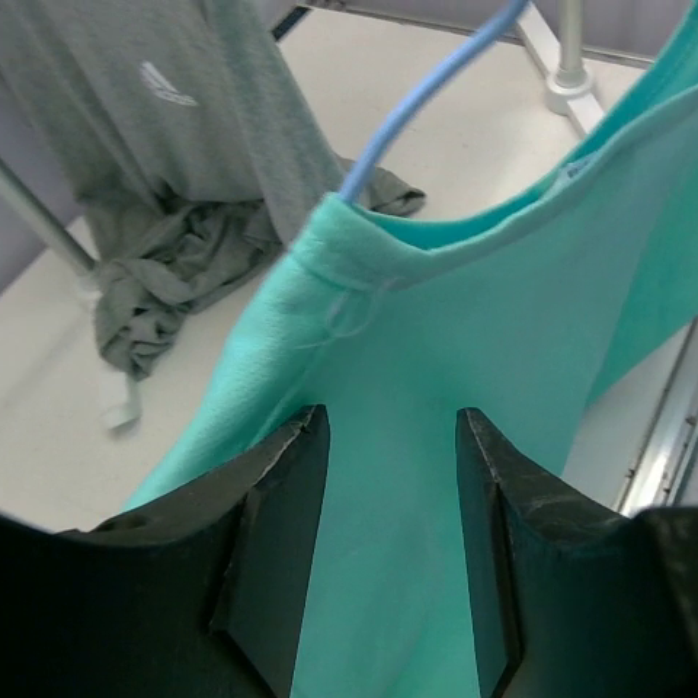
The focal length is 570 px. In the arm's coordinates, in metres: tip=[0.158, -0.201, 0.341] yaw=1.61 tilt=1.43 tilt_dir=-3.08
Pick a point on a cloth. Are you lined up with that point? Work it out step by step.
Cloth: pixel (442, 290)
Spot straight below the gripper: (467, 601)
Gap right in the image ≈ 0.015 m (measured parallel to the ground, though from here the point appears left of the landing spot)
Gap up in the image ≈ 0.035 m
Image right, in the arm's axes = (cos(yaw), sin(yaw)) = (cos(1.61), sin(1.61)) = (-0.039, 0.999)
Image up, in the arm's axes = (-sin(yaw), cos(yaw)) = (-0.999, -0.039)
Move = gap right × image right + gap up × image up = 0.015 × (-0.039, 0.999) + 0.035 × (-0.999, -0.039) = (-0.036, 0.014) m
New position = tip + move = (0.158, -0.201) + (-0.036, 0.014) = (0.122, -0.187) m
Length of the move = √((-0.036)² + 0.014²) = 0.039 m
Lined up (within 0.02 m)? 0.039 ≥ 0.02, so no
